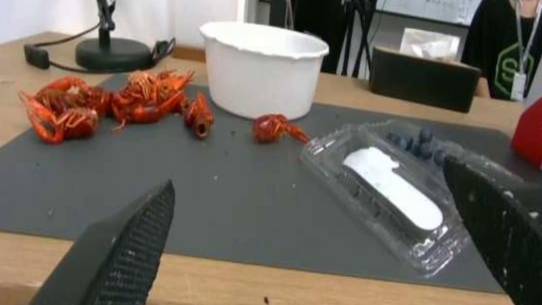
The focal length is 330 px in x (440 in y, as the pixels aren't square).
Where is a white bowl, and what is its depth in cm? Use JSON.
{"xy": [263, 68], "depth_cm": 48.6}
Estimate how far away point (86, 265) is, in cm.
7.7
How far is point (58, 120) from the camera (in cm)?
39.4
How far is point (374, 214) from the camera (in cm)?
34.3
